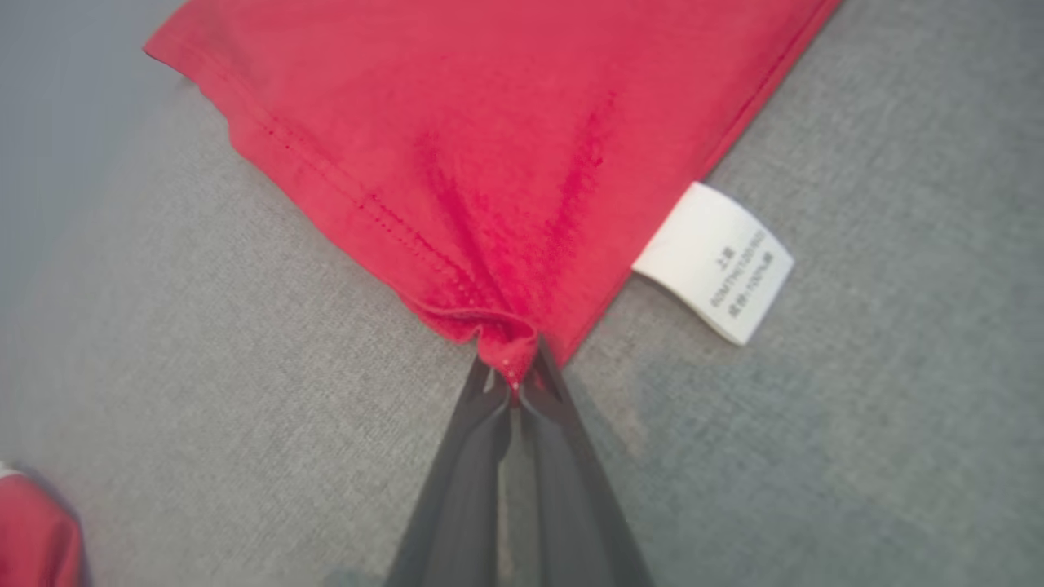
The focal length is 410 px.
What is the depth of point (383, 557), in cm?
10.1
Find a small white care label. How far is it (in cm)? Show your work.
Pixel: (715, 258)
Opposite edges: (665, 221), (772, 301)
Span in pixels = √((772 - 665)² + (301 - 221)²) = 134 px
Physical span ≈ 3.0 cm
Depth = focal length × physical span / span in pixels = 410 × 3.0 / 134 = 9.2 cm
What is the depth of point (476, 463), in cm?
6.7
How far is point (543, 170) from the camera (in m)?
0.112
